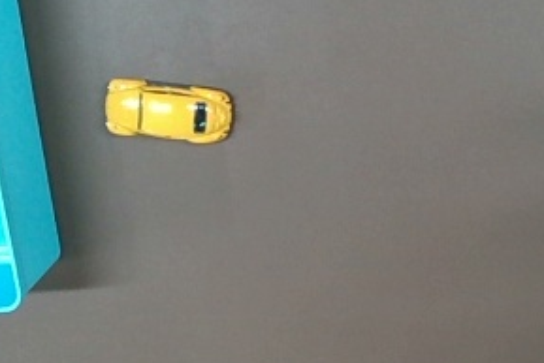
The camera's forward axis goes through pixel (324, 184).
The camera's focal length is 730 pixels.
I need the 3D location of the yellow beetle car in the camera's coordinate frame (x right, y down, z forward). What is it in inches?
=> (-4.9, -2.4, 23.5)
